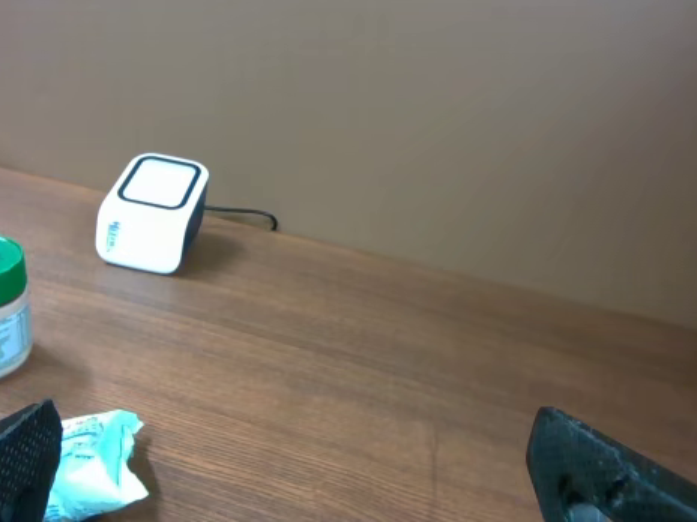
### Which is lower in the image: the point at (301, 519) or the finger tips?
the point at (301, 519)

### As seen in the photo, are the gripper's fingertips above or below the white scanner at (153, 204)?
below

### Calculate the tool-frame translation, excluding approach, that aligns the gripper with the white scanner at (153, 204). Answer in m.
0.144 m left, 0.091 m down

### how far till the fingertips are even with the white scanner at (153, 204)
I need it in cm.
39.2 cm

